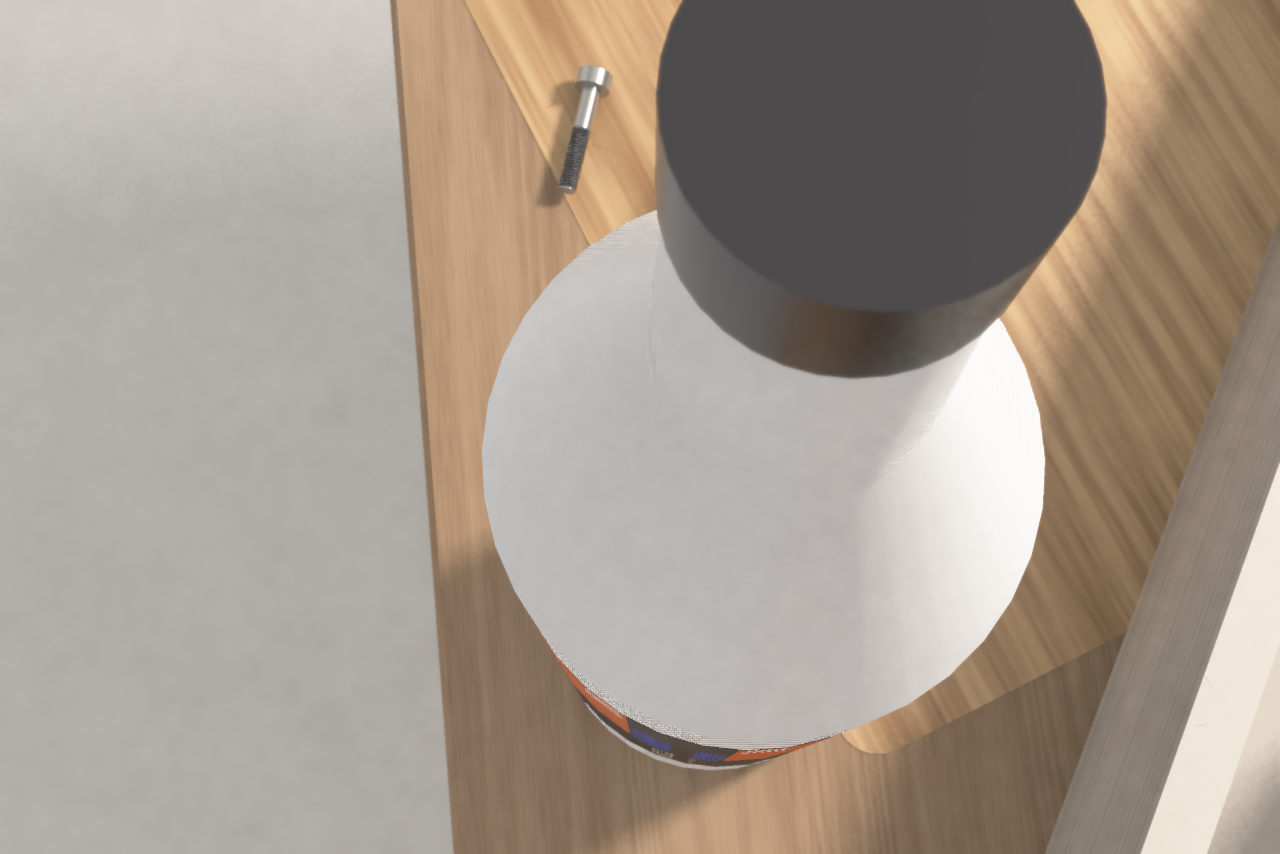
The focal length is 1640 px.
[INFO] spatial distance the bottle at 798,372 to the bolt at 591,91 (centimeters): 31
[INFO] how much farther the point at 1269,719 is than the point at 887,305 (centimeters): 29
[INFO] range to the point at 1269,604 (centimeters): 33
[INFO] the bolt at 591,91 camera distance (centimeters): 43
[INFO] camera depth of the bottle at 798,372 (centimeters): 13
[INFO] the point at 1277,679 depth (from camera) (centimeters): 40
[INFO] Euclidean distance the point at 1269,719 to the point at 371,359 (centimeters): 99
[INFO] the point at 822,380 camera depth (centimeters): 13
